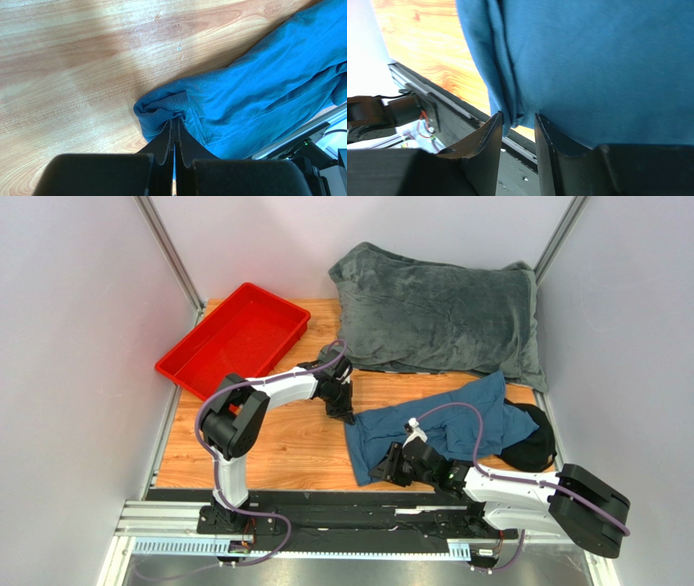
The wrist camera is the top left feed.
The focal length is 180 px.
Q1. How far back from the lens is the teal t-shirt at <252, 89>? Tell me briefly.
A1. The estimated depth of the teal t-shirt at <252, 89> from the camera is 18.3cm.

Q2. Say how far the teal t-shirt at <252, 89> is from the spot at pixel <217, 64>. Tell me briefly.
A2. The estimated distance from the spot at pixel <217, 64> to the teal t-shirt at <252, 89> is 5.9cm.

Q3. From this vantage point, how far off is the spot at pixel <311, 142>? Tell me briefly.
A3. In this image, the depth of the spot at pixel <311, 142> is roughly 40.4cm.

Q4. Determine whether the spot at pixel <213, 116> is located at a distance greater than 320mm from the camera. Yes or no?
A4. no

